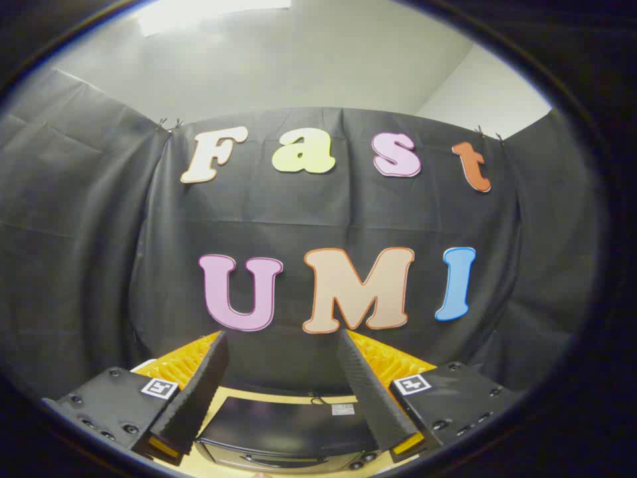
Which of the light wooden table at (281, 397) or pixel (333, 155) is the shorter distance from the camera?

The light wooden table at (281, 397)

Distance of pixel (398, 147) from the lens? (Unit: cm)

78.2 centimetres

So how far away from us is pixel (426, 180) in this picture? (Unit: cm)

74.6 centimetres

What's the camera depth reading for pixel (139, 320)? (Unit: cm)

61.2 centimetres

How far is pixel (312, 223) from where the picture was taken? (Unit: cm)

71.3 centimetres

Depth reading at pixel (265, 248)? (Unit: cm)

69.6 centimetres

Pixel (336, 209) — depth? (Unit: cm)

72.2 centimetres

how far between pixel (333, 155) and pixel (265, 248)
(Unit: cm)

46.9 centimetres

